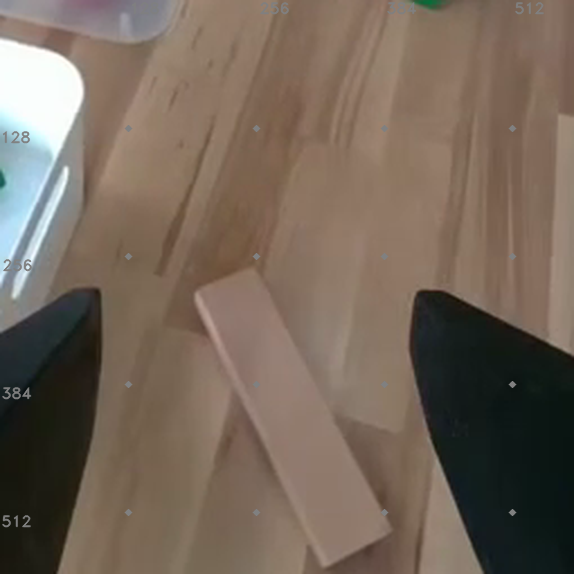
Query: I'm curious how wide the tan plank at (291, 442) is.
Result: 3.1 cm
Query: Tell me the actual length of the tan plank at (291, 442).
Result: 12.1 cm
